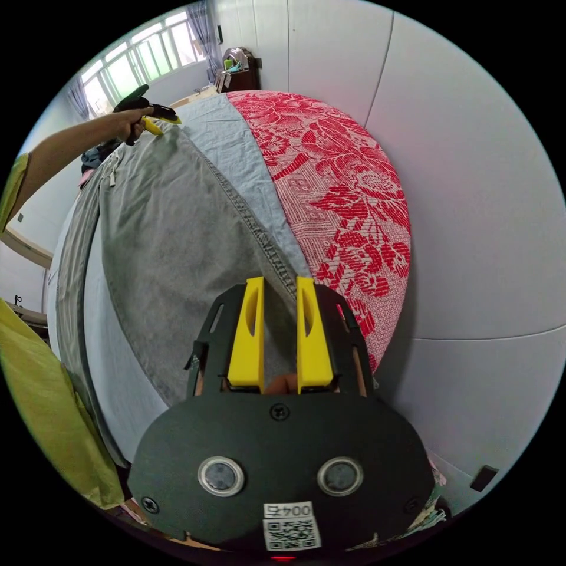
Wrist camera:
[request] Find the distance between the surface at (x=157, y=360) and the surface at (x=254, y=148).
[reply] 51.1 cm
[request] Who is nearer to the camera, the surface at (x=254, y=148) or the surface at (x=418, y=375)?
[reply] The surface at (x=254, y=148)
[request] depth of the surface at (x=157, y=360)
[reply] 21.9 cm
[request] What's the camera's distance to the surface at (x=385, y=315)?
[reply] 23.2 cm
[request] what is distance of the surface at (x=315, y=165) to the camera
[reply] 30.7 cm
